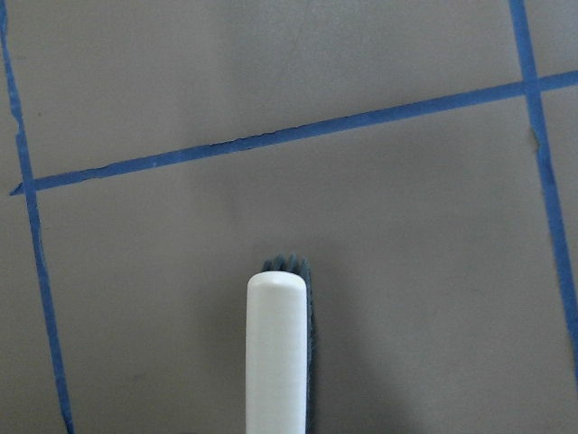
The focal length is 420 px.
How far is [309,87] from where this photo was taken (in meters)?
0.32

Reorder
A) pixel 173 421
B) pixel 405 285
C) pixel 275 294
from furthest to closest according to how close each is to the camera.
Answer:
pixel 173 421, pixel 405 285, pixel 275 294

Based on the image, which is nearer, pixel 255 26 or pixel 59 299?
pixel 255 26

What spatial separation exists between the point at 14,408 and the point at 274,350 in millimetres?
258

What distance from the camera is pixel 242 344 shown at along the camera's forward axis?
1.084ft

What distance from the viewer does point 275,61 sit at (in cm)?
32.2

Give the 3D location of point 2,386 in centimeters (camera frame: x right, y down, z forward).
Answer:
(-25.1, 14.9, 36.1)

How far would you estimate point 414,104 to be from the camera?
308 millimetres

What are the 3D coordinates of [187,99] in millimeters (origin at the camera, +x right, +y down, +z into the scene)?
(-82, -92, 332)

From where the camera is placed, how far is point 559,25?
0.963 feet

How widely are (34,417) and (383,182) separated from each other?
35.4 centimetres

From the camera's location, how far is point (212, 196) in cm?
33.1

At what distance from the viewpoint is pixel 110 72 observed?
0.34 m

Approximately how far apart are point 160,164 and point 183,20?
0.378 ft

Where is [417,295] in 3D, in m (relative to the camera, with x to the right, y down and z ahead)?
(0.095, 0.059, 0.311)

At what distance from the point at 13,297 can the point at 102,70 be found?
208mm

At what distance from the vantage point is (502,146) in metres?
0.30

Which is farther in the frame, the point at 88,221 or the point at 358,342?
the point at 88,221

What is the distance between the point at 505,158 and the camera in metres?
0.30

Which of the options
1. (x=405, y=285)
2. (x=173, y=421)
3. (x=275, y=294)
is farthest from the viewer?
(x=173, y=421)

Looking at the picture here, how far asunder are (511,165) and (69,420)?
409 millimetres

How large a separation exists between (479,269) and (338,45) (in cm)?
19.6
